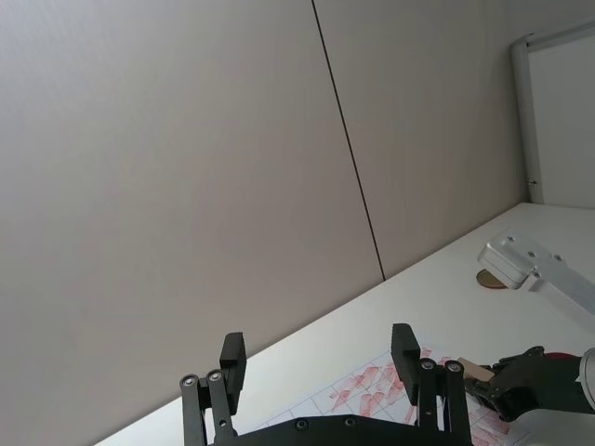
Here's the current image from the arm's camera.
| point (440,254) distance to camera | 74 cm |
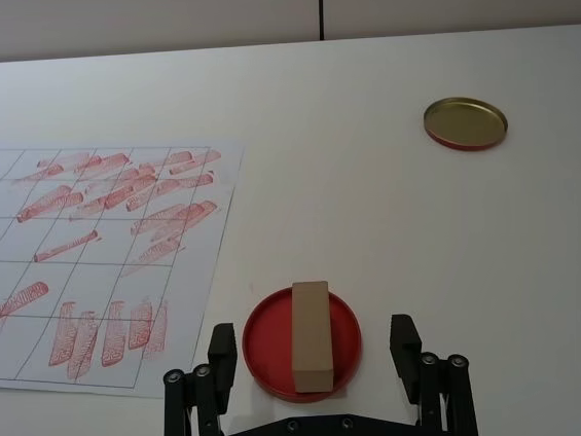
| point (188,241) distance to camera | 28 cm |
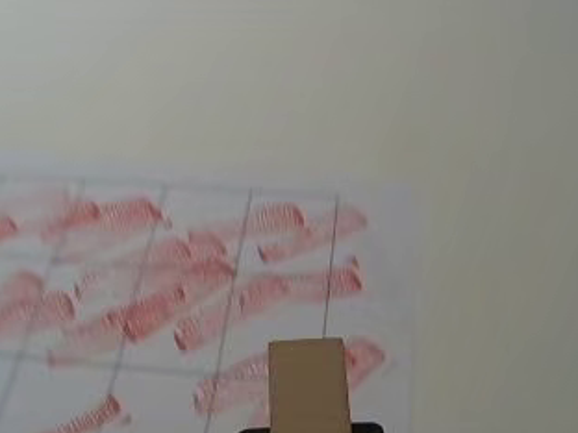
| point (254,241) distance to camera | 27 cm |
